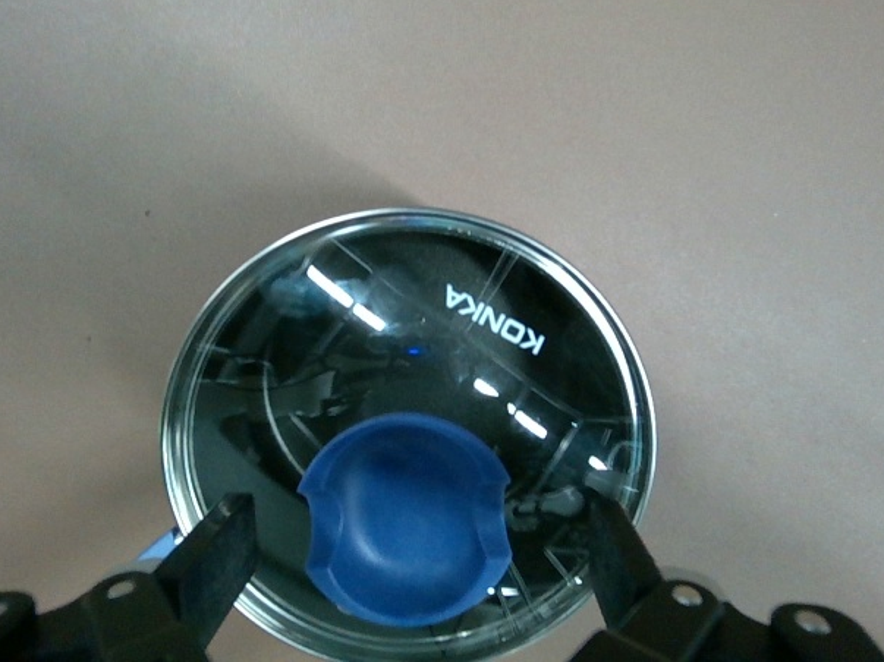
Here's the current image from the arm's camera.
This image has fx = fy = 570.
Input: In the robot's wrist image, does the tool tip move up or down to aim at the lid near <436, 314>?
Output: In the picture, up.
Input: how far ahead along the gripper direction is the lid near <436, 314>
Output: Looks like 3 centimeters.
